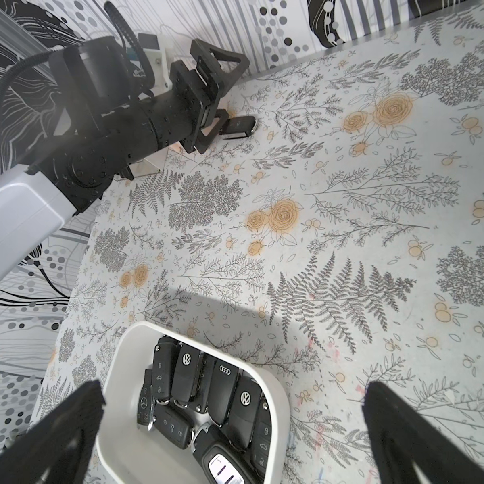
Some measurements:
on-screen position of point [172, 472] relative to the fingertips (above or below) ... below
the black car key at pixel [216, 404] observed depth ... 0.321 m
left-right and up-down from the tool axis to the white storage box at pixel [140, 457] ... 0.125 m to the left, 0.320 m down
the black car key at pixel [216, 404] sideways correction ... 0.020 m to the left
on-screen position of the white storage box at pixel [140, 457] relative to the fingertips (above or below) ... below
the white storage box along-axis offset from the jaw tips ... 0.143 m
